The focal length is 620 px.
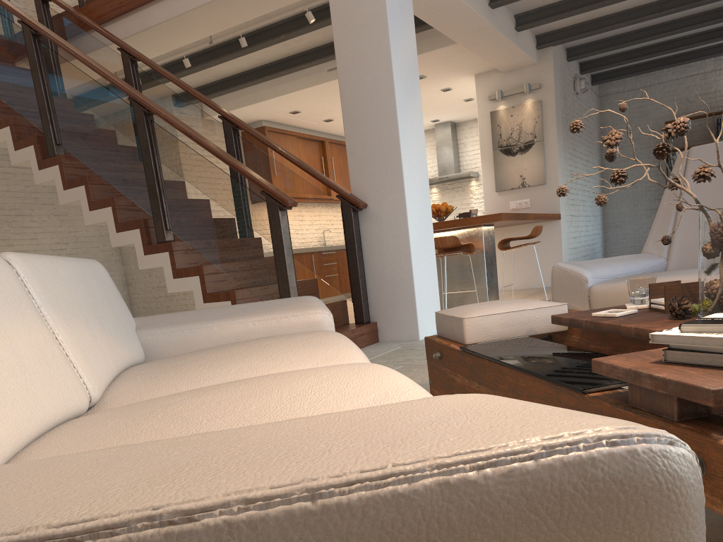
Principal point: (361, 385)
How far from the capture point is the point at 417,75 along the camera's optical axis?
4.59m

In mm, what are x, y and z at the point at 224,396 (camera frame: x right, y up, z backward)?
(-244, -19, -1093)

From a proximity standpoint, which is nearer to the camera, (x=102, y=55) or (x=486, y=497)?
(x=486, y=497)

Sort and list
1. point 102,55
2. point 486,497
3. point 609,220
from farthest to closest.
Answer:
point 609,220, point 102,55, point 486,497

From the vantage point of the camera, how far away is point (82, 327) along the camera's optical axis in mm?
1569

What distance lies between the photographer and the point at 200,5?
5.15 m

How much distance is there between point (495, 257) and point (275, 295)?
3.40 meters

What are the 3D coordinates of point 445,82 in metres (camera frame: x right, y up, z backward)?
(1.13, 4.05, -8.23)

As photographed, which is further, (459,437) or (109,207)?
(109,207)

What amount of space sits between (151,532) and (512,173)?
8462 millimetres

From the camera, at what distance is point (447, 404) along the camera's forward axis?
591mm

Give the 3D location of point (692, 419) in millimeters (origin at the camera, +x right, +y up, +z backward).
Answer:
(577, -59, -1073)

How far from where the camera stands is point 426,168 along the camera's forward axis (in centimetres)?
474

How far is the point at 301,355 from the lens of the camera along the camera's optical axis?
1590 mm

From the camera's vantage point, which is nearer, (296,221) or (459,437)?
(459,437)

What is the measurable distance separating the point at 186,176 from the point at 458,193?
7.95m

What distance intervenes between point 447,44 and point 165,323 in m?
5.94

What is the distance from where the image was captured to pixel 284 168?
15.7 feet

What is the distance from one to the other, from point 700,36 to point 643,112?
6.18 feet

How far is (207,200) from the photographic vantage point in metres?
4.11

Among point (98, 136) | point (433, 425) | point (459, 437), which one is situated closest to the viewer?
point (459, 437)

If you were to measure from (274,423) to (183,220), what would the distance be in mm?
3971

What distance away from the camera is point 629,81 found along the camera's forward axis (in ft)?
32.9
